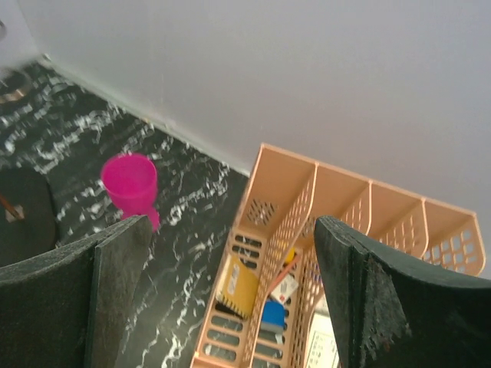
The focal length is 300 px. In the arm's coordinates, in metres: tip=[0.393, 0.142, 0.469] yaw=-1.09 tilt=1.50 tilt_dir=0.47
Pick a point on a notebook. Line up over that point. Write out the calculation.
Notebook: at (238, 285)
Going straight down, the gripper lands at: (191, 348)
Offset right in the image ~ 0.071 m
Offset up in the image ~ 0.090 m
Image right, in the arm's axes = (cos(yaw), sin(yaw)) = (cos(-1.09), sin(-1.09)) = (0.462, -0.887)
Image up, in the arm's axes = (-sin(yaw), cos(yaw)) = (0.887, 0.462)
Move = offset right * image right + offset up * image up = 0.071 * (0.462, -0.887) + 0.090 * (0.887, 0.462) = (0.113, -0.021) m
Target = tip + move = (0.393, 0.142) + (0.113, -0.021) = (0.506, 0.121) m
Length of the move = sqrt(0.113**2 + (-0.021)**2) = 0.115 m
Already lined up (within 0.02 m)? 0.115 >= 0.02, so no
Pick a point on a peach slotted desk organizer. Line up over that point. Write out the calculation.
Peach slotted desk organizer: at (292, 189)
Going straight down, the gripper lands at: (191, 348)
Offset right in the image ~ 0.134 m
Offset up in the image ~ 0.201 m
Image right, in the arm's axes = (cos(yaw), sin(yaw)) = (cos(-1.09), sin(-1.09)) = (0.462, -0.887)
Image up, in the arm's axes = (-sin(yaw), cos(yaw)) = (0.887, 0.462)
Move = offset right * image right + offset up * image up = 0.134 * (0.462, -0.887) + 0.201 * (0.887, 0.462) = (0.240, -0.026) m
Target = tip + move = (0.393, 0.142) + (0.240, -0.026) = (0.633, 0.116) m
Length of the move = sqrt(0.240**2 + (-0.026)**2) = 0.241 m
Already lined up (within 0.02 m)? 0.241 >= 0.02, so no
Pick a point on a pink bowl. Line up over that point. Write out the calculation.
Pink bowl: at (128, 175)
Going straight down, the gripper lands at: (191, 348)
Offset right in the image ~ -0.134 m
Offset up in the image ~ 0.248 m
Image right, in the arm's axes = (cos(yaw), sin(yaw)) = (cos(-1.09), sin(-1.09)) = (0.462, -0.887)
Image up, in the arm's axes = (-sin(yaw), cos(yaw)) = (0.887, 0.462)
Move = offset right * image right + offset up * image up = -0.134 * (0.462, -0.887) + 0.248 * (0.887, 0.462) = (0.158, 0.233) m
Target = tip + move = (0.393, 0.142) + (0.158, 0.233) = (0.551, 0.375) m
Length of the move = sqrt(0.158**2 + 0.233**2) = 0.282 m
Already lined up (within 0.02 m)? 0.282 >= 0.02, so no
